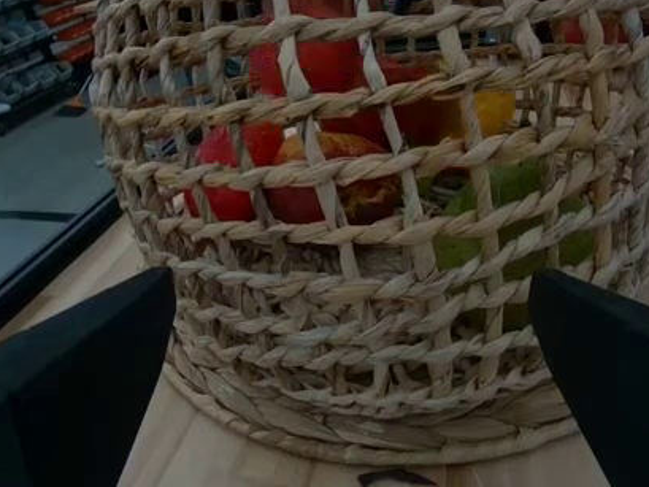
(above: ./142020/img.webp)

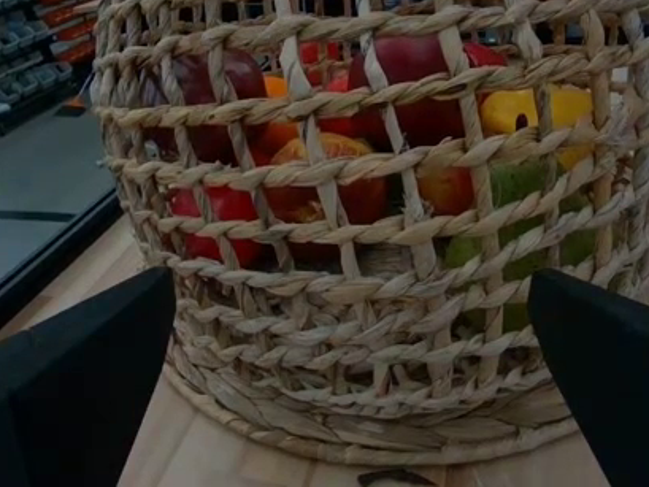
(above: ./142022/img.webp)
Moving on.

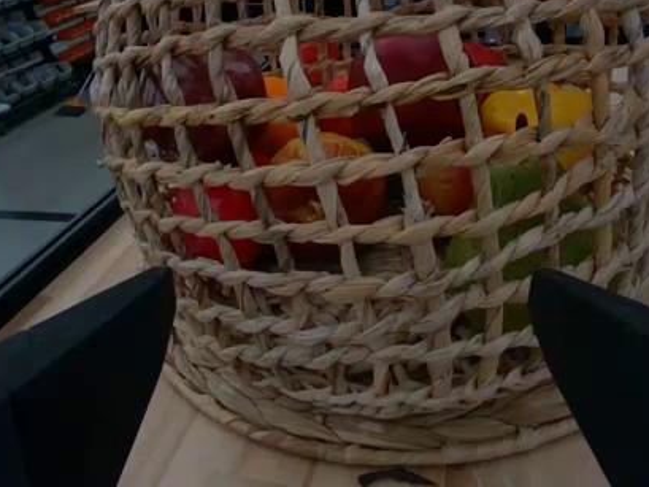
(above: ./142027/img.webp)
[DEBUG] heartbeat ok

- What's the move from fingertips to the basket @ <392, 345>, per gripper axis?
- right: 1.9 cm; down: 6.4 cm; forward: 7.4 cm
